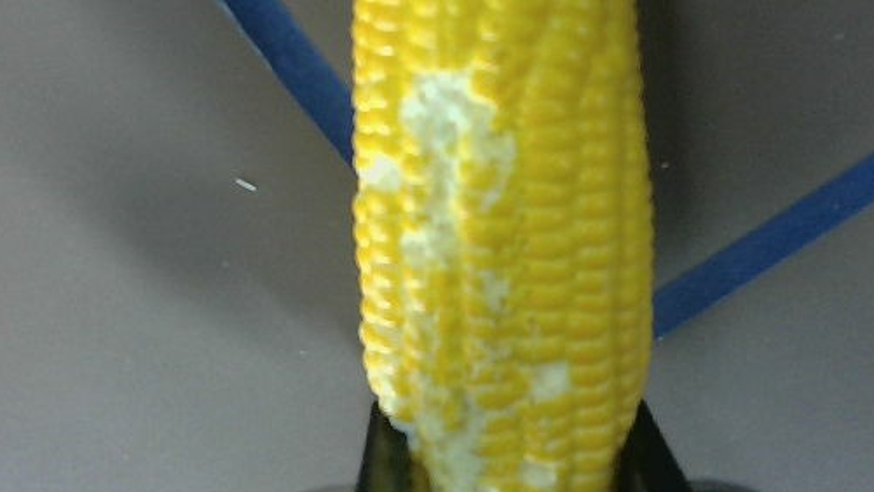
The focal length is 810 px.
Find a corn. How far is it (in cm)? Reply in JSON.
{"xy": [503, 236], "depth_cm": 11.7}
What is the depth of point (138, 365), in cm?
17.3
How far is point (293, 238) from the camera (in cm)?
16.6
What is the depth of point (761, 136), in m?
0.16
